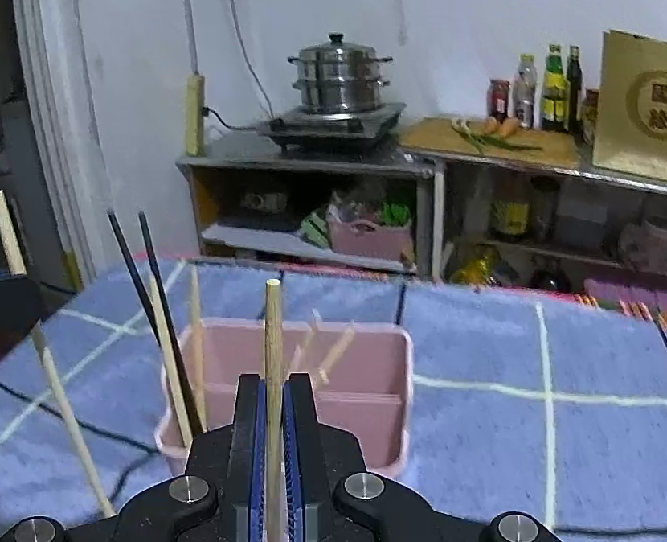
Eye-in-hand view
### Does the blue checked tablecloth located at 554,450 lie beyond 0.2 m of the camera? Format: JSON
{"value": true}

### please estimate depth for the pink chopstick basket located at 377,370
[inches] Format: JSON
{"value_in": 12.9}

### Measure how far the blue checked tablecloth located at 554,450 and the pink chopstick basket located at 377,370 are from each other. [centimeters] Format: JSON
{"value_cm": 18.9}

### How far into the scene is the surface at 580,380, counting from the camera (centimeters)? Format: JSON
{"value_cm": 44.5}

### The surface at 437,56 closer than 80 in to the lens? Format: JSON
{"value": true}

